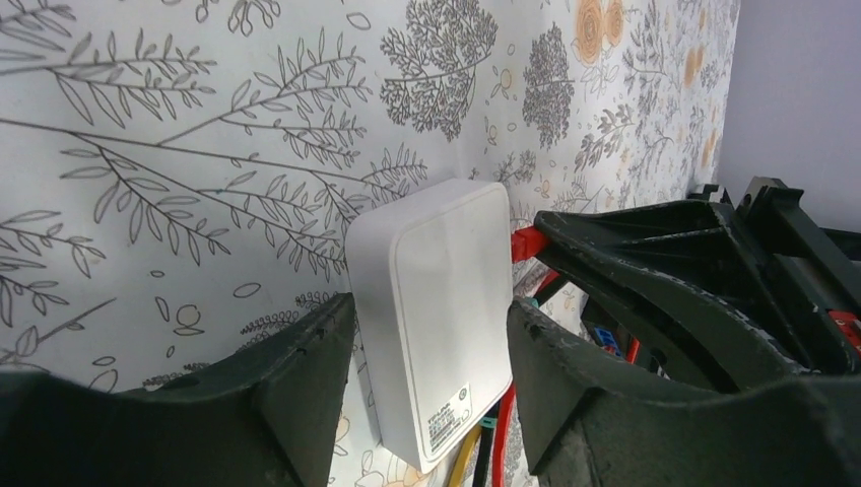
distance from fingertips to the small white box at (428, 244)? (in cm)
2.0
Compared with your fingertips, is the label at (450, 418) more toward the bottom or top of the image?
bottom
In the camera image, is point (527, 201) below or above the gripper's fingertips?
above
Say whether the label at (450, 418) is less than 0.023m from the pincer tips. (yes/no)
no
